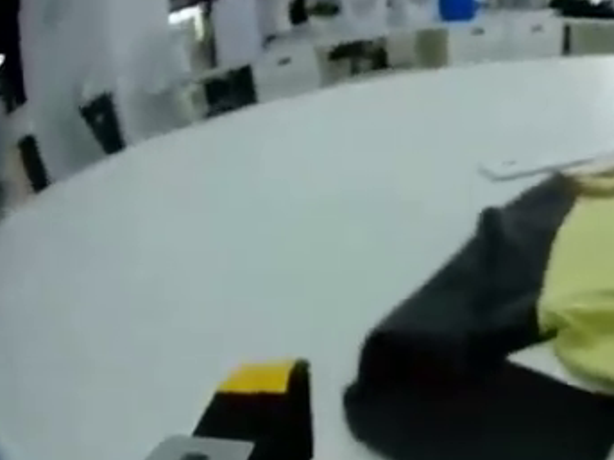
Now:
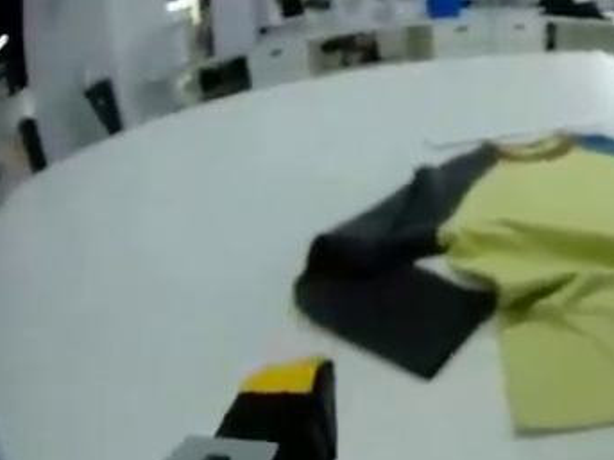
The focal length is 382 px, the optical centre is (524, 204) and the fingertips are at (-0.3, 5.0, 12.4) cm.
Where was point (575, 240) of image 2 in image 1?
out of view
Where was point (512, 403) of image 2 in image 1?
out of view
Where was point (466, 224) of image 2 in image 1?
[569, 298]
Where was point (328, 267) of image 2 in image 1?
[397, 377]
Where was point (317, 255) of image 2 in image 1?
[378, 361]
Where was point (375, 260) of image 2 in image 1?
[464, 363]
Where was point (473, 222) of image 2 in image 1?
[577, 295]
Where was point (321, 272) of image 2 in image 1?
[387, 385]
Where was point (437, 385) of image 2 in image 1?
out of view
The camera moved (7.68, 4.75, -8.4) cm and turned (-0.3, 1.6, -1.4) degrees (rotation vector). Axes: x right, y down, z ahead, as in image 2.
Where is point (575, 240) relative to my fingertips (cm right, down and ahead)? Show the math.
Same point in image 1: out of view, so can't triangulate
Estimated depth ~ 33.2 cm
Right of the camera = (x - centre x) * depth / focal length = (575 - 524) * 33.2 / 382 = 4.4 cm
Down from the camera = (y - centre y) * depth / focal length = (240 - 204) * 33.2 / 382 = 3.1 cm
Offset = (right, down, depth) - fingertips = (4.4, 3.1, 33.2) - (-0.3, 5.0, 12.4) = (4.7, -1.9, 20.8) cm
Would closing now pinch that exact spot? no
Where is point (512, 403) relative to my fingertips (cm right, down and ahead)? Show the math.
Same point in image 1: out of view, so can't triangulate
Estimated depth ~ 21.4 cm
Right of the camera ~ -0.7 cm
Down from the camera ~ 12.4 cm
Offset = (right, down, depth) - fingertips = (-0.7, 12.4, 21.4) - (-0.3, 5.0, 12.4) = (-0.4, 7.4, 9.0) cm
Would closing now pinch that exact spot? no
